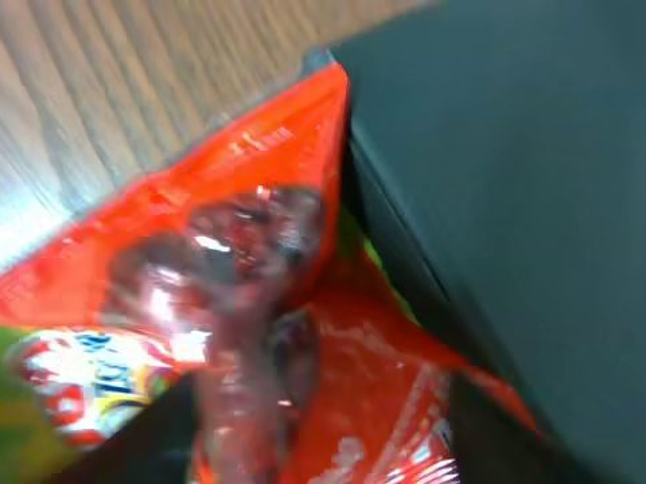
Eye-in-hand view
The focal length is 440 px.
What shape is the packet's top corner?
Pointed, roughly triangular
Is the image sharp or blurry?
Blurry
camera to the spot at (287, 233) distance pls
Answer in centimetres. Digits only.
9.9
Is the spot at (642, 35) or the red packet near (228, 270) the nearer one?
red packet near (228, 270)
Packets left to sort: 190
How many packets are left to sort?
190 packets
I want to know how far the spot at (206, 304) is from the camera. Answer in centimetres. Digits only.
9.1
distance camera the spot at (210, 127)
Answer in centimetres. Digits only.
19.0
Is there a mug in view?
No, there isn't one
